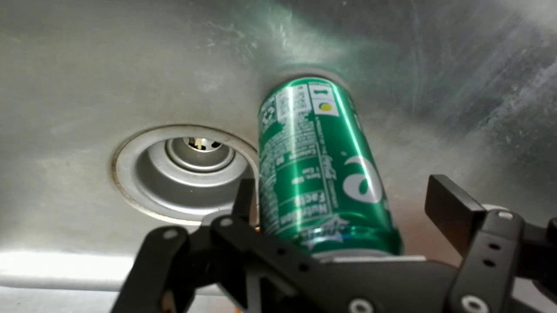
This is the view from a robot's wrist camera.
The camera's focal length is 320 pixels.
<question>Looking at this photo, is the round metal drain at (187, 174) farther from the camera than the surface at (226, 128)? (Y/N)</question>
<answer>Y</answer>
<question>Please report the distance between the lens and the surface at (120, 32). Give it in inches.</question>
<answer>6.0</answer>
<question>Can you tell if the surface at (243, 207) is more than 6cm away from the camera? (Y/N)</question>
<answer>Y</answer>
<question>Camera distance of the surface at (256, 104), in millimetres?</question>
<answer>191</answer>
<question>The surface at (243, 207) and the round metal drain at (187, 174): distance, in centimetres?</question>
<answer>16.8</answer>
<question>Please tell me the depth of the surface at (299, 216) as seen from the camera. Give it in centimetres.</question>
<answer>12.4</answer>
